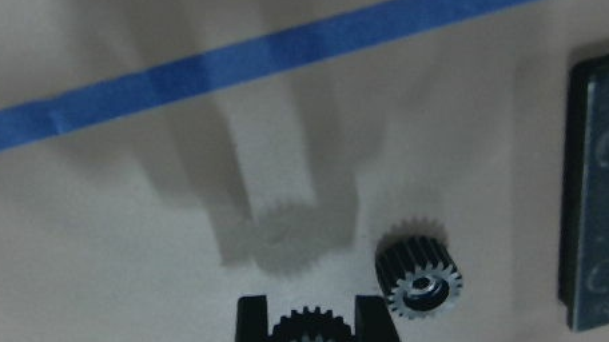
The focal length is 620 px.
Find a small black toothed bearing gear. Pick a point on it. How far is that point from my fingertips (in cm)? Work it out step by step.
Where the fingertips would meet: at (310, 334), depth ≈ 16.0 cm
Small black toothed bearing gear: at (421, 279), depth ≈ 17.4 cm
Ahead = object depth - fingertip depth = 17.4 - 16.0 = 1.4 cm
Right of the fingertips ≈ 3.2 cm
Down from the fingertips ≈ -1.0 cm
Distance = √(ahead² + right² + down²) = √(1.4² + 3.2² + (-1.0)²) = 3.6 cm
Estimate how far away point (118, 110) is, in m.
0.142
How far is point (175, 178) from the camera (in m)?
0.153
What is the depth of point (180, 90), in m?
0.142
